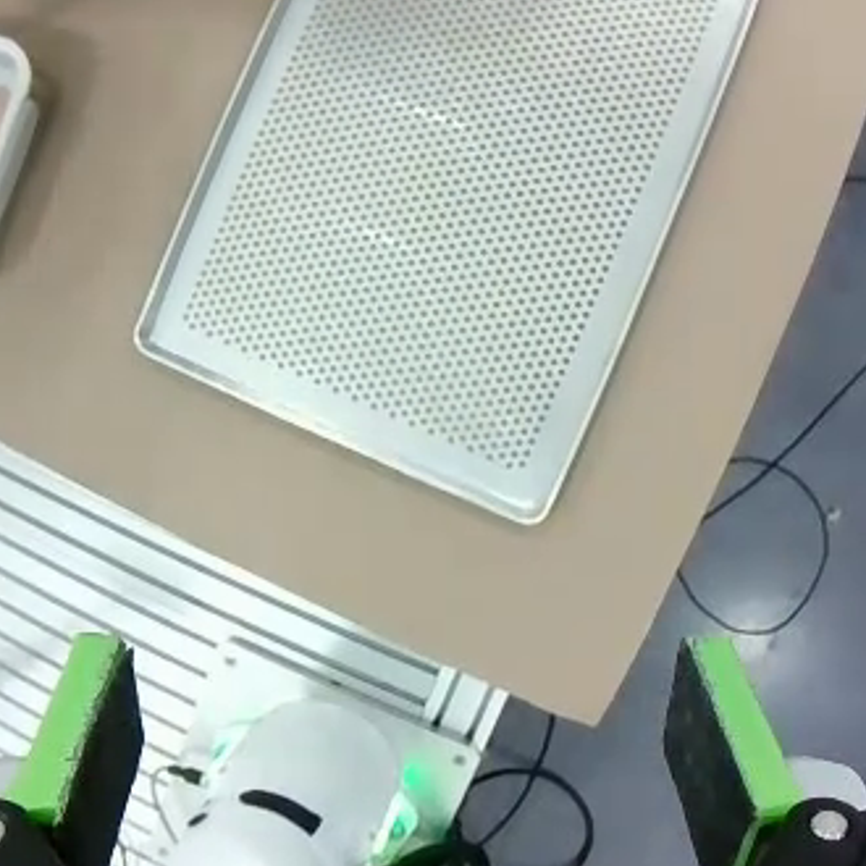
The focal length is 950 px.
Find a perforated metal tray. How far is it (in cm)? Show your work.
Pixel: (408, 266)
Endpoints: (242, 78), (658, 253)
Span in pixels = √((658 − 242)² + (253 − 78)²) = 451 px
Physical span ≈ 30.9 cm
Distance from the camera = focal length × physical span ÷ span in pixels = 950 × 30.9 ÷ 451 = 65.1 cm
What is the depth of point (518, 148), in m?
0.611
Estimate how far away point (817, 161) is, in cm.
58.2
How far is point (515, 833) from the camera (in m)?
1.511
